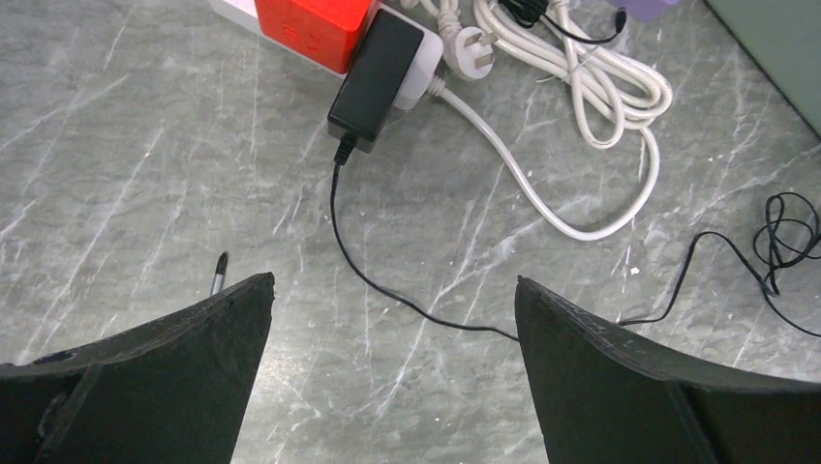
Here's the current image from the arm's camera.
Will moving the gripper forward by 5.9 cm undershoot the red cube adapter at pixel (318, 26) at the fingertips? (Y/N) Y
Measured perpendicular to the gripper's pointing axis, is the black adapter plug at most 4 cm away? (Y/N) Y
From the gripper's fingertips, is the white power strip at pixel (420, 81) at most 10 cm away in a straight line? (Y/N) N
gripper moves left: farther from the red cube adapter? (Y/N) N
